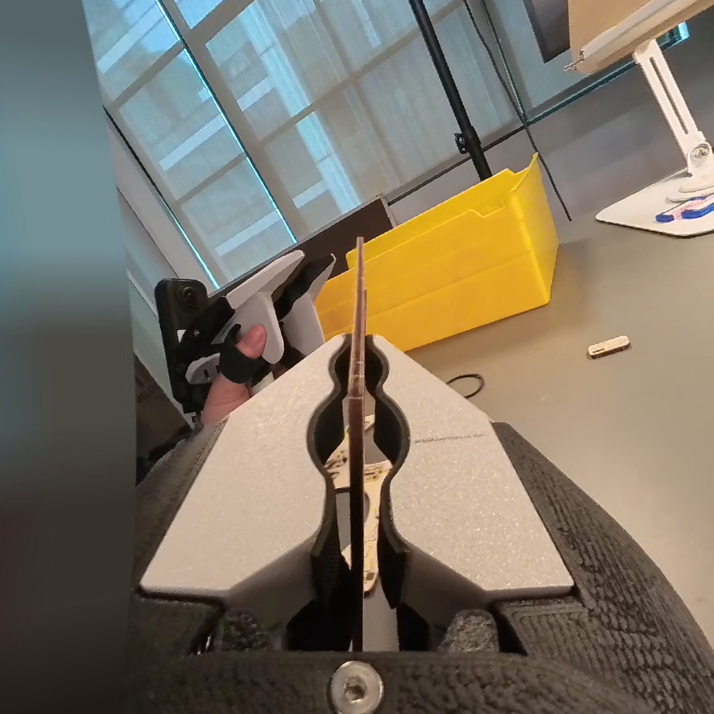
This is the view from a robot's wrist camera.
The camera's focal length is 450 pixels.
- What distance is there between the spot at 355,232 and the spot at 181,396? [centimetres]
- Best guess: 257.3 centimetres.
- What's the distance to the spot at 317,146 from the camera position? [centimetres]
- Maybe 283.6 centimetres.
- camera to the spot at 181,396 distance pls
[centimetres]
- 38.6 centimetres or so.
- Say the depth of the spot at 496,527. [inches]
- The depth is 2.8 inches.
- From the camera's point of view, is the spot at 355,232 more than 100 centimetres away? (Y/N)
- Y
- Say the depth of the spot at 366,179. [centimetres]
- 285.0 centimetres or so.
